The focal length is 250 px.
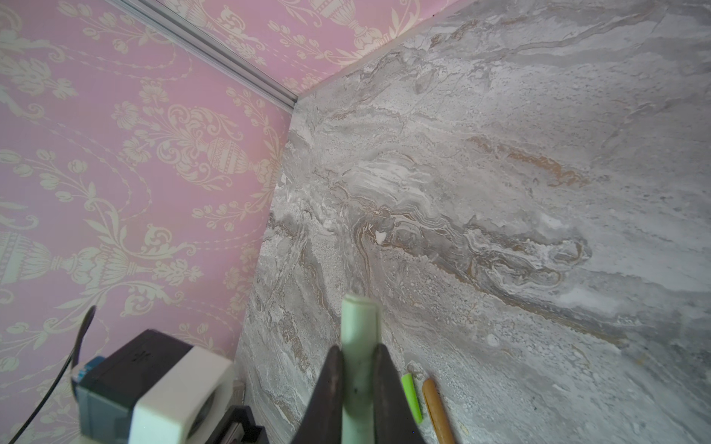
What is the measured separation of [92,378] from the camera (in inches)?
3.81

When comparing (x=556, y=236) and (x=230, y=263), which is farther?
(x=230, y=263)

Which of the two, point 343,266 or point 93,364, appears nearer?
point 93,364

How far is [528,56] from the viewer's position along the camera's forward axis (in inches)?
10.73

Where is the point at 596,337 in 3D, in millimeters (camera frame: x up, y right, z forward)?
(-82, 183, 194)

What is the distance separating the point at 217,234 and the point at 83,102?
32.9 centimetres

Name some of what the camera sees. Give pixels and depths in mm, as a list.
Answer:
- pale green pen cap (358, 323): 87 mm

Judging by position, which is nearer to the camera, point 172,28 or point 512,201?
point 512,201

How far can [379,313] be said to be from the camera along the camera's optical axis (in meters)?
0.09

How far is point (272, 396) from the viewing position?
46.5cm

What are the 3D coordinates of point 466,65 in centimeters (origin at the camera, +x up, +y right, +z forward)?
(19.0, 14.5, 32.6)

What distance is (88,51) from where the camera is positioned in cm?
46.1

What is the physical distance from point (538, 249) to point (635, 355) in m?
0.09

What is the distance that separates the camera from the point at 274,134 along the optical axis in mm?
717

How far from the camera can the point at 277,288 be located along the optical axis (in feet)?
1.76

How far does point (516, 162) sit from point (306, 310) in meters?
0.38

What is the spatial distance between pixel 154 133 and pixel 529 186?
676 millimetres

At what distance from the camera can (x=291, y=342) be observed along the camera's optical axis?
1.513 feet
